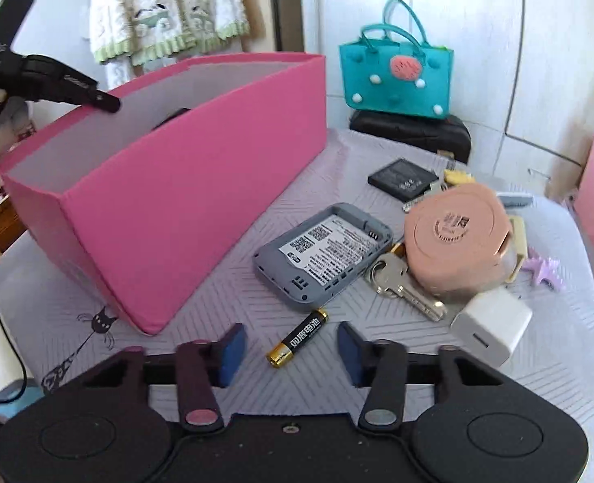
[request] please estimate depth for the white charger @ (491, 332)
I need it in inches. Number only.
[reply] 6
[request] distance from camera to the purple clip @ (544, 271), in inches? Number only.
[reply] 8
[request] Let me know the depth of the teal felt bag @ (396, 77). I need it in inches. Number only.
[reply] 27
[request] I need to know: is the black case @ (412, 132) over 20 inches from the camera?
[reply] Yes.
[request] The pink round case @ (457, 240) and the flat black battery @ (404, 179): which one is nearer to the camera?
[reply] pink round case
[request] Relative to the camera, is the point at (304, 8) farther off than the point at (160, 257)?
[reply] Yes.
